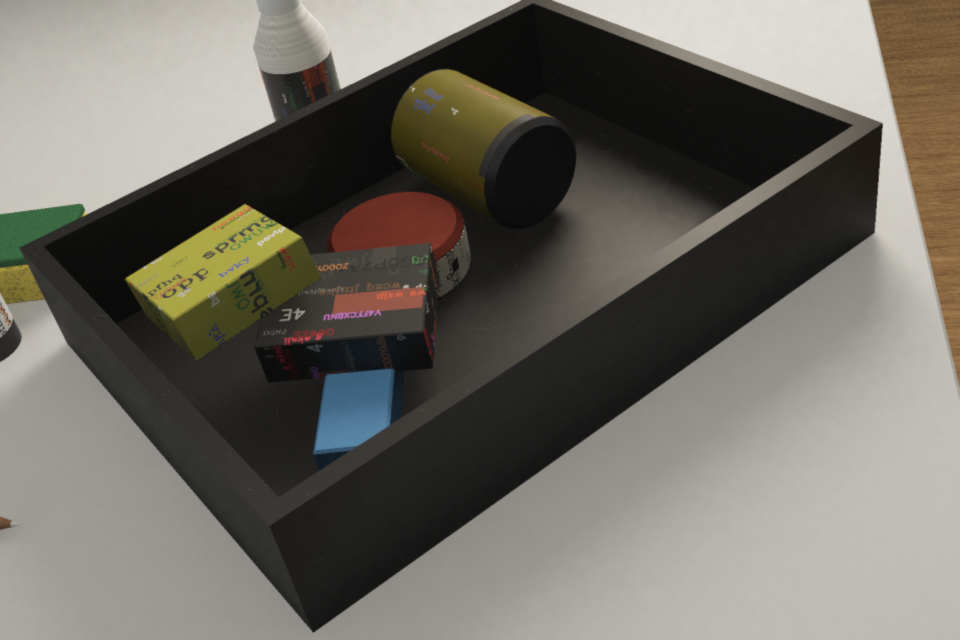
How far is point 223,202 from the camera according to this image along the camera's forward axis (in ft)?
2.435

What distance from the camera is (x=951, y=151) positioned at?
2045 millimetres

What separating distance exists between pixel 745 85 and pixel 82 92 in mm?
595

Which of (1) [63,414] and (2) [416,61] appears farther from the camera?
(2) [416,61]

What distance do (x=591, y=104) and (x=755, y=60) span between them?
0.448 feet

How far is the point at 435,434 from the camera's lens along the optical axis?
1.712 ft

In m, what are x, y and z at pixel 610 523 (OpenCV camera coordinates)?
(0.062, 0.097, 0.551)

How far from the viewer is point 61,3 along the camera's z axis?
1.177 m

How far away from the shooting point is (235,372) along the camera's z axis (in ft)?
2.219

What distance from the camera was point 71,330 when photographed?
26.74 inches

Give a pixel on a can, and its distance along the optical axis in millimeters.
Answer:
(484, 148), 701 millimeters

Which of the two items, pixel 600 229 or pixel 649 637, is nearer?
pixel 649 637

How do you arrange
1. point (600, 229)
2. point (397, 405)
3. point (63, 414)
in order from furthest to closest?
point (600, 229), point (63, 414), point (397, 405)

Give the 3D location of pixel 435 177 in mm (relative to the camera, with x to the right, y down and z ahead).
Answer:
(-29, -92, 748)

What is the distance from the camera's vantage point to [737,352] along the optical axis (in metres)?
0.628

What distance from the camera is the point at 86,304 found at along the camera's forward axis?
626 millimetres

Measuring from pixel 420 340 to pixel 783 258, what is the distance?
20.6 cm

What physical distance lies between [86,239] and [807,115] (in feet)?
1.413
